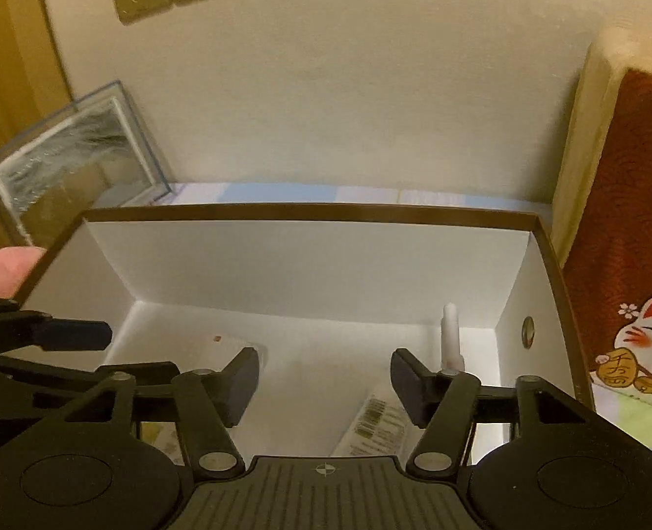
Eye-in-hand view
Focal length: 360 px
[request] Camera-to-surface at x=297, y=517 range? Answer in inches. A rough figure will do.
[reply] 2
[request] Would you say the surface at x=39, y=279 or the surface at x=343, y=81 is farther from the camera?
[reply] surface at x=343, y=81
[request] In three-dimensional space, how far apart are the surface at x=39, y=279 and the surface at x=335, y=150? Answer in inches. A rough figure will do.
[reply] 13
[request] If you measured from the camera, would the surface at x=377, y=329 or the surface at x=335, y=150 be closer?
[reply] surface at x=377, y=329
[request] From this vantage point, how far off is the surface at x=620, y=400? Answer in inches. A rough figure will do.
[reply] 8
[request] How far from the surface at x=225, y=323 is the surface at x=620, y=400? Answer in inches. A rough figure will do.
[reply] 13
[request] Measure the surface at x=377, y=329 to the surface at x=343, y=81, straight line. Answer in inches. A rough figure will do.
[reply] 10
